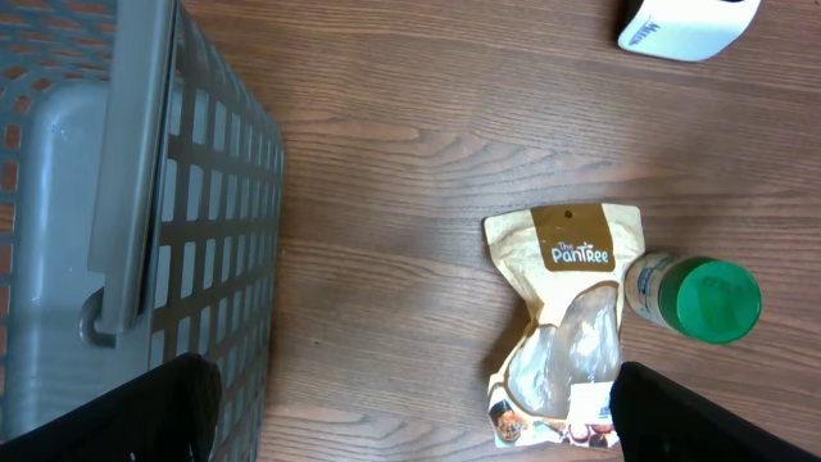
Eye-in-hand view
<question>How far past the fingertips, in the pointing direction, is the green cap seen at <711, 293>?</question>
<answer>Around 7.7 inches</answer>
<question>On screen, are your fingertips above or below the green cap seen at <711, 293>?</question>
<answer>Below</answer>
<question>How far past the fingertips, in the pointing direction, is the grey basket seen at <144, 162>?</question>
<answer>Around 2.1 inches</answer>
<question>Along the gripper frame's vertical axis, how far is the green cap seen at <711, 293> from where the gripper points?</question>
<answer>Down 4.4 inches</answer>
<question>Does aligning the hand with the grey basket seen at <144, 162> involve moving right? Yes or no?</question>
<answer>No</answer>
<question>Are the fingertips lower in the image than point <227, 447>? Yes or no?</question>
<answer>No</answer>
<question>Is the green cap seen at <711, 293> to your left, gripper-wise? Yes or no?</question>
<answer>No</answer>
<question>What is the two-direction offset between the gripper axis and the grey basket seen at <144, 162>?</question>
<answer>Left 3.2 inches and up 1.4 inches</answer>
